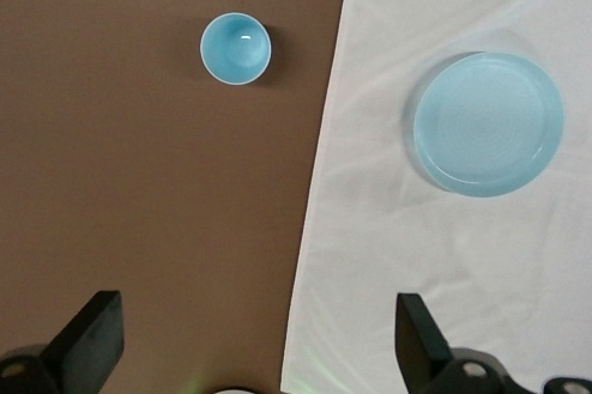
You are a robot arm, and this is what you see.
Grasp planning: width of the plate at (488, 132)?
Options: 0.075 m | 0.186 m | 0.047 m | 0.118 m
0.186 m
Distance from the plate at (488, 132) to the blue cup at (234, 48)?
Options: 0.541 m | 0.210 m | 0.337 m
0.337 m
